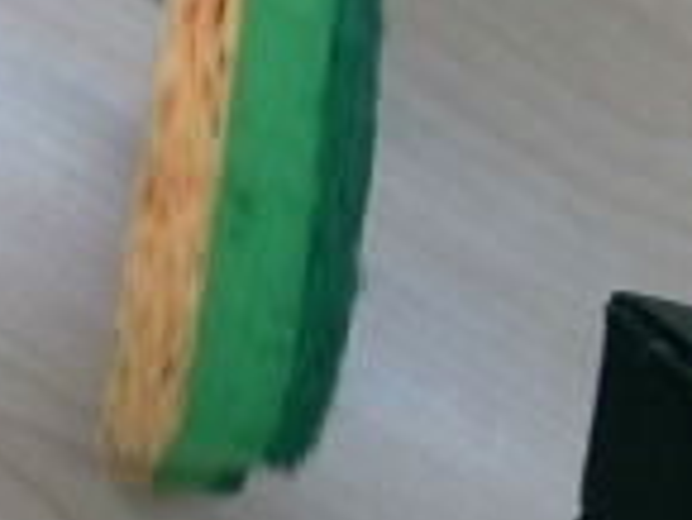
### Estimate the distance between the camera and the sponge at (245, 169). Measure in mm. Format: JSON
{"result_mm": 139}

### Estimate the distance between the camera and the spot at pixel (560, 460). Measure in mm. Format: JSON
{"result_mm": 224}

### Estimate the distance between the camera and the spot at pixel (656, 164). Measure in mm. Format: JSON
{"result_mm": 239}

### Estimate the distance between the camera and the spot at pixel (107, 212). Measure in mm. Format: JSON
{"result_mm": 209}

